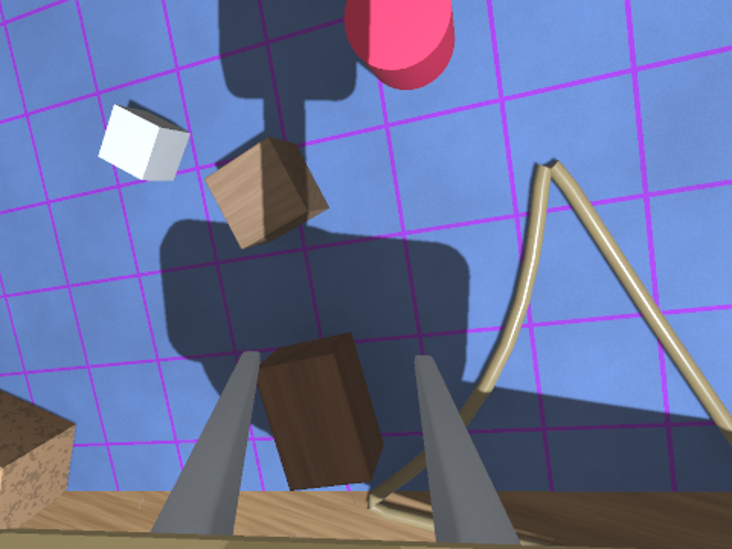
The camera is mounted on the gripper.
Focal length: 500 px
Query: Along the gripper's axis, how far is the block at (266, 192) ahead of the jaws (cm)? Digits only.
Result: 6.2
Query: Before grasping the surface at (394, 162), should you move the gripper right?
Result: Yes.
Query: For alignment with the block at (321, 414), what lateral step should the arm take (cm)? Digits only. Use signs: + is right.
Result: -0.6
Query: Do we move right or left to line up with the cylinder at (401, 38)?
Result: right
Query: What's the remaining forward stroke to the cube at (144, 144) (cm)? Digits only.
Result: 8.9
